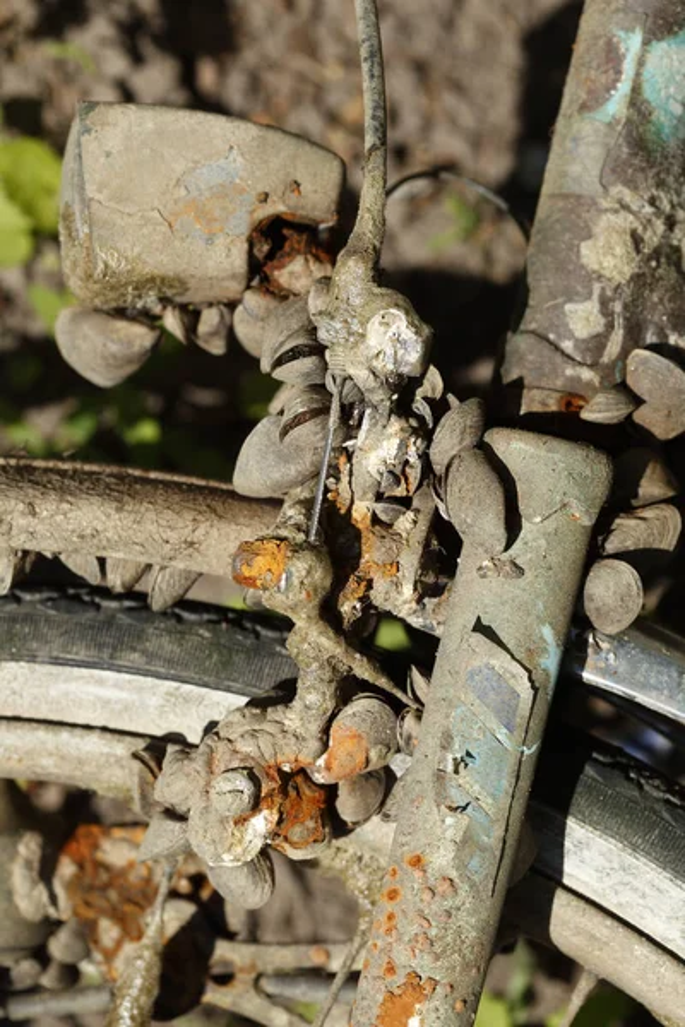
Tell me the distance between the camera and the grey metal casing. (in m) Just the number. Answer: 0.506
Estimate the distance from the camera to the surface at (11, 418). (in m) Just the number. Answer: 0.731
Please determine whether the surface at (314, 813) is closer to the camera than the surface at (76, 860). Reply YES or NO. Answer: YES
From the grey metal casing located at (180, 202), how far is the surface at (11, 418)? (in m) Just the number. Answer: 0.249
